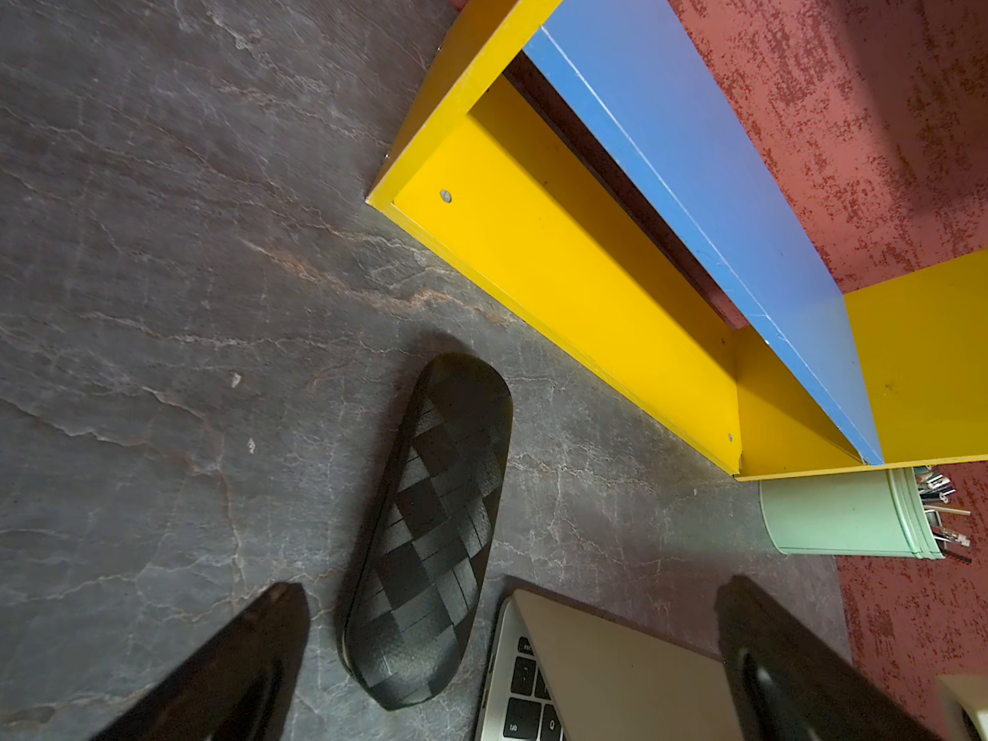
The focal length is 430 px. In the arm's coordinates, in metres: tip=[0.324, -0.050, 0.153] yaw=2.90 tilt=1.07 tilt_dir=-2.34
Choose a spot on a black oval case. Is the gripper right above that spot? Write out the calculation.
Black oval case: pixel (432, 526)
Going straight down, the gripper lands at: (296, 575)
Offset right in the image ~ 0.045 m
Offset up in the image ~ 0.018 m
Image right, in the arm's axes = (cos(yaw), sin(yaw)) = (cos(2.90), sin(2.90)) = (-0.971, 0.239)
Image up, in the arm's axes = (-sin(yaw), cos(yaw)) = (-0.239, -0.971)
Move = offset right * image right + offset up * image up = 0.045 * (-0.971, 0.239) + 0.018 * (-0.239, -0.971) = (-0.048, -0.007) m
New position = tip + move = (0.324, -0.050) + (-0.048, -0.007) = (0.276, -0.057) m
Length of the move = sqrt((-0.048)**2 + (-0.007)**2) = 0.049 m
Lined up (within 0.02 m)? 0.049 >= 0.02, so no
